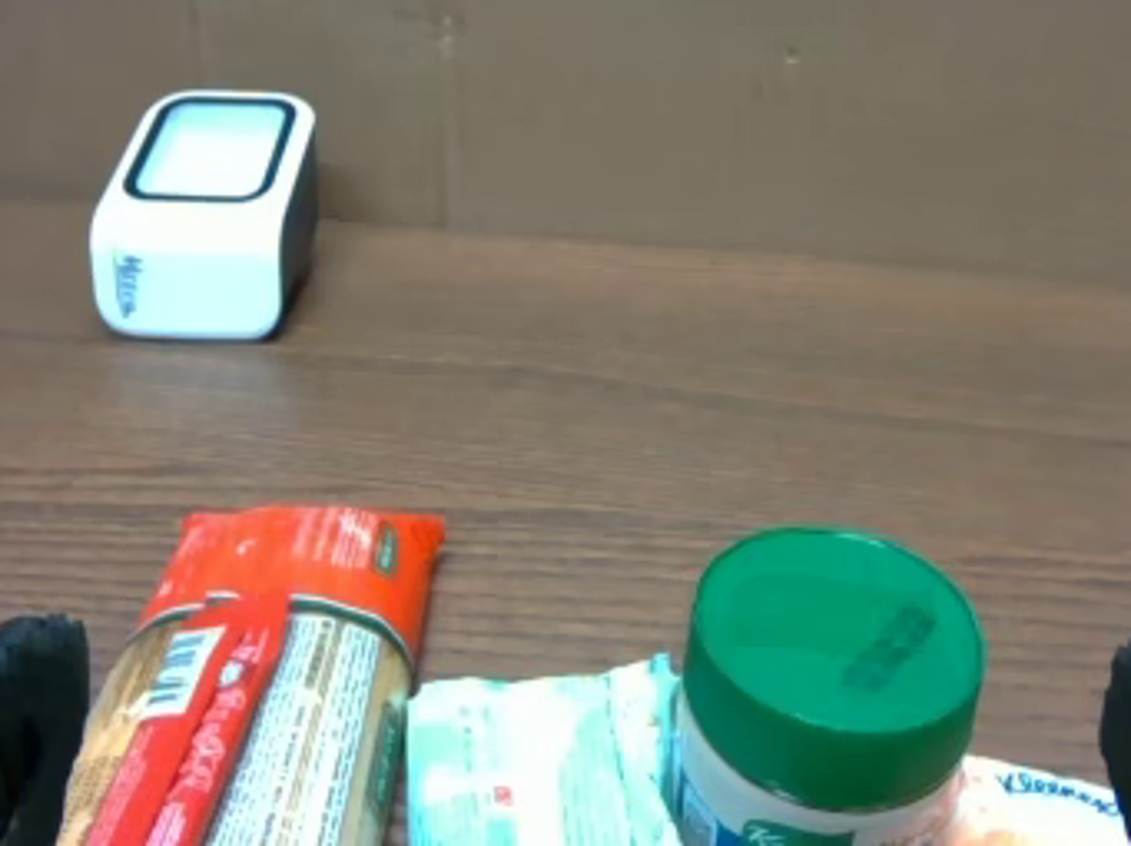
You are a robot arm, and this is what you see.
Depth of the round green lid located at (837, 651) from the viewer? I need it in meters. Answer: The camera is 0.232 m from the round green lid located at (837, 651).
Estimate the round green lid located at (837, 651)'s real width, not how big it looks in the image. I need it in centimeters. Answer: Somewhere near 6.1 cm.
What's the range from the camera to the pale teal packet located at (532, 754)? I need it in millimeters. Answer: 277 mm.
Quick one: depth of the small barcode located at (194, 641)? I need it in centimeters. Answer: 28.8 cm or so.
